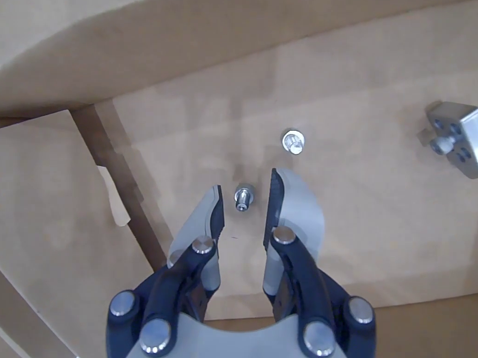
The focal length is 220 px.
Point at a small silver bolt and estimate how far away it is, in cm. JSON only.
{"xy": [242, 197], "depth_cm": 13.8}
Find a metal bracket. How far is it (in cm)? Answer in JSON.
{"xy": [462, 141], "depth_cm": 10.0}
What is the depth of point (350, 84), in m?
0.111
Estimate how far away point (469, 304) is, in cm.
15.4
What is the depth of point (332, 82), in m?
0.112
